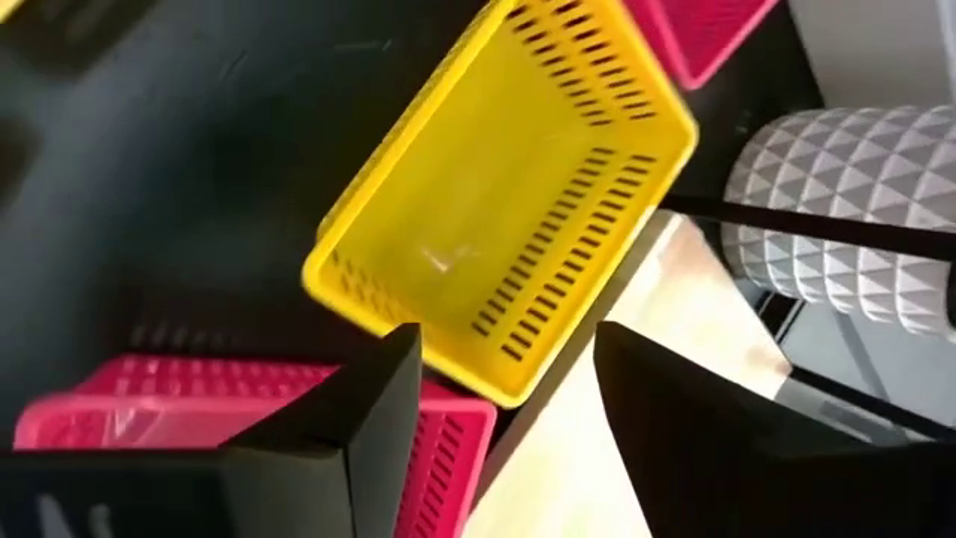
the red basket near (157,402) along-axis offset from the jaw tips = 0.03 metres.
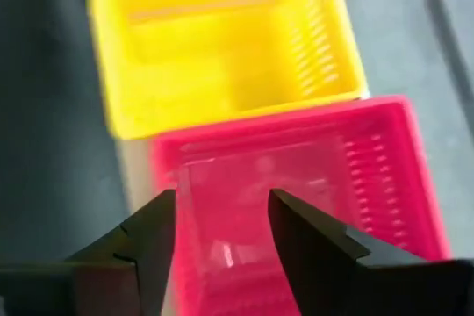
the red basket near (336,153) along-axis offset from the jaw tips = 0.12 metres.
